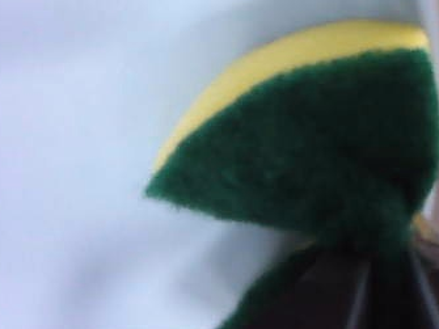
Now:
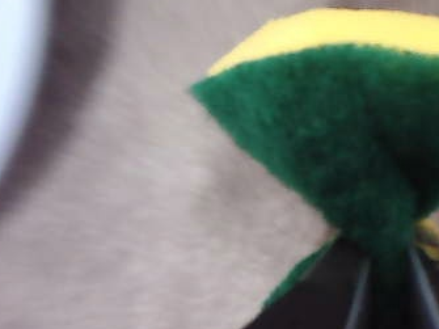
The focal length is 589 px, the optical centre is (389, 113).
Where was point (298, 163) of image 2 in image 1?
moved
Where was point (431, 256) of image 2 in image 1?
on the gripper
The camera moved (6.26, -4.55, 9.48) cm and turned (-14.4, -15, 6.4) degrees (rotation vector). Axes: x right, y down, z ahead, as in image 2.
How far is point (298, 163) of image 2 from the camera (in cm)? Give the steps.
Same point in image 1: it moved, so can't triangulate
Depth by eye ≈ 12.2 cm
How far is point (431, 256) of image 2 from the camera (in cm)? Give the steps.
Same point in image 1: it moves with the camera, so can't triangulate
Depth by eye ≈ 10.7 cm
